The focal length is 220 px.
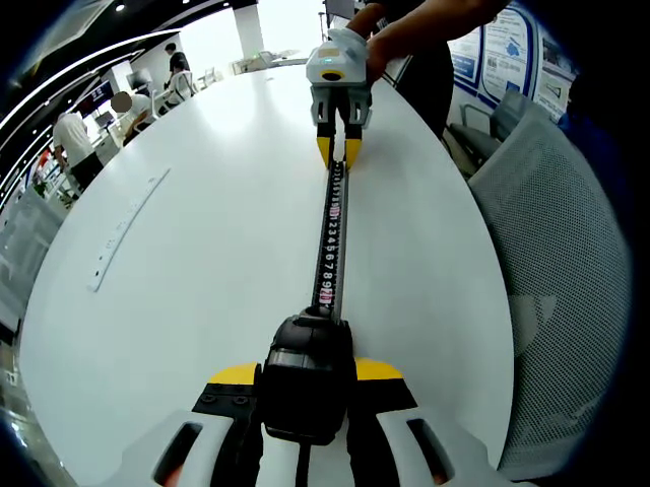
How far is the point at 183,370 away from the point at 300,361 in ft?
0.512

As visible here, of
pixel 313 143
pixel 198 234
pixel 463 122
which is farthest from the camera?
pixel 463 122

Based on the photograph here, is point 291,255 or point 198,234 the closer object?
point 291,255

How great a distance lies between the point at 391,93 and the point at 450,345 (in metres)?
0.789

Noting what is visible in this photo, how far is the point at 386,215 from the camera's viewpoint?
0.246 metres

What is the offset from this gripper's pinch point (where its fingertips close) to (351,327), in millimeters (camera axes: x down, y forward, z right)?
(3, 65, 30)

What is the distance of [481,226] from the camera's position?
0.230 metres

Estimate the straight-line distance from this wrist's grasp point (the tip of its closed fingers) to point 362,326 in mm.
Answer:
75

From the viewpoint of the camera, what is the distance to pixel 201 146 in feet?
1.327

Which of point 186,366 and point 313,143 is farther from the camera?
point 313,143

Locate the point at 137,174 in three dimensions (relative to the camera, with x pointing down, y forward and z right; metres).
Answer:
(-0.217, 0.397, -0.464)

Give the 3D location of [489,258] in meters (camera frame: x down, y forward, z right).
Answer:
(0.002, 0.204, 0.217)

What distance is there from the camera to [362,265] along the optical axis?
0.698ft

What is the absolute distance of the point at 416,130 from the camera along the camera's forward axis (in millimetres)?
386

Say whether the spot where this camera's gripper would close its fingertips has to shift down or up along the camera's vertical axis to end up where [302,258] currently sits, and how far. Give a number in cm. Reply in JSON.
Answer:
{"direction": "up", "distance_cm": 5.7}

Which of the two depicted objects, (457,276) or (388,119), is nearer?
(457,276)

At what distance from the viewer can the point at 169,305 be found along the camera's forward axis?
7.85 inches

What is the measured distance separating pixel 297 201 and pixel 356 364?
21.7 centimetres

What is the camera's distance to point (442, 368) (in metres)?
0.149

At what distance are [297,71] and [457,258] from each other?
4.349 feet

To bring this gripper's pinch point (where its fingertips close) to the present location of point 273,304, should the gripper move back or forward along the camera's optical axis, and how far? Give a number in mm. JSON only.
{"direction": "forward", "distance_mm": 80}

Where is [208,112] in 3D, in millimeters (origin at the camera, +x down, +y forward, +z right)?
(-519, 583, -378)

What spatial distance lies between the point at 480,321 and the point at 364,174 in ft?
0.809

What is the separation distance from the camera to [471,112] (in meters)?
1.271

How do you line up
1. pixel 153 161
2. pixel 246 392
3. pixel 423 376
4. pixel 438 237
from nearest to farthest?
pixel 246 392 < pixel 423 376 < pixel 438 237 < pixel 153 161

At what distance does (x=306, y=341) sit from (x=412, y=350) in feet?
0.388

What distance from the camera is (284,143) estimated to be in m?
0.360
